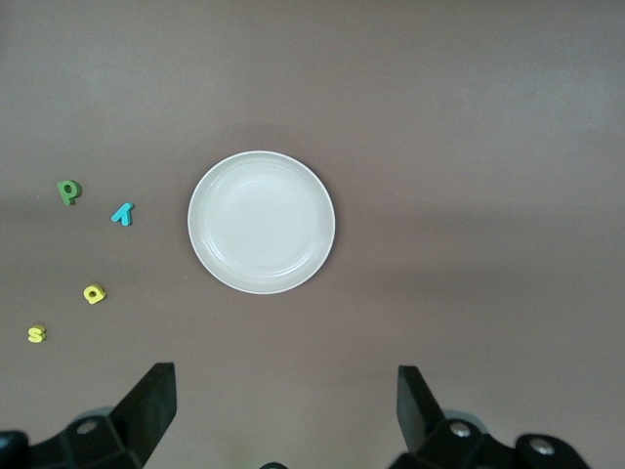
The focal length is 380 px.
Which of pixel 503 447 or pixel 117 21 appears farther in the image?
pixel 117 21

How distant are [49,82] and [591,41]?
0.70 metres

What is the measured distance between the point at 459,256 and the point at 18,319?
67.2 centimetres

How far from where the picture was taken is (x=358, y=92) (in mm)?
495

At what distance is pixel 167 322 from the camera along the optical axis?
1.885ft

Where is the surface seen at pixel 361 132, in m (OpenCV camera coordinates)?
(0.063, -0.139, 0.508)

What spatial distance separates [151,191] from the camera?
525 millimetres

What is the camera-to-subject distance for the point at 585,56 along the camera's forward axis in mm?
487

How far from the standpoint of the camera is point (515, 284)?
0.56 metres

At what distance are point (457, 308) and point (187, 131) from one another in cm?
46.4

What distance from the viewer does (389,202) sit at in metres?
0.53

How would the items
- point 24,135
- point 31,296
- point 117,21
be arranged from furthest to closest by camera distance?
point 31,296
point 24,135
point 117,21

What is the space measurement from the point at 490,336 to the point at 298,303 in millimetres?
302

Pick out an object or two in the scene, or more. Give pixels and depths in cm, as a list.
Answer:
- beige plate (263, 222): 53.1 cm

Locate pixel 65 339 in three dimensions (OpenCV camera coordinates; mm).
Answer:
(-386, 160, 580)

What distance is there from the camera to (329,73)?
1.606ft

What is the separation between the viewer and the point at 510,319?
575mm

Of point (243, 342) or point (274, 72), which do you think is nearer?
point (274, 72)
